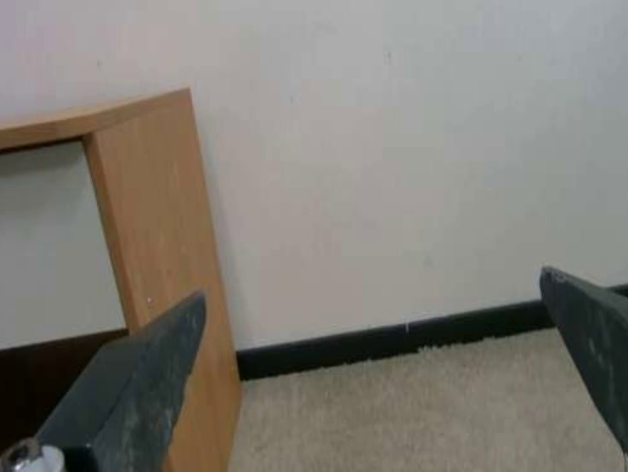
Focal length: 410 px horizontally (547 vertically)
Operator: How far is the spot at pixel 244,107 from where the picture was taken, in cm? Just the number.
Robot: 76.1
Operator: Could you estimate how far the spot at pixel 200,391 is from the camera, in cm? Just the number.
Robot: 60.9
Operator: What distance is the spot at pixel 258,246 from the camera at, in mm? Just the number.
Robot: 826
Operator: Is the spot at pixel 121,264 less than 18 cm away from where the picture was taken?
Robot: no
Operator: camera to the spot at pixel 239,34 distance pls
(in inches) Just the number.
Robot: 28.8
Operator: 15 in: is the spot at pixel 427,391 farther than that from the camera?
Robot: yes
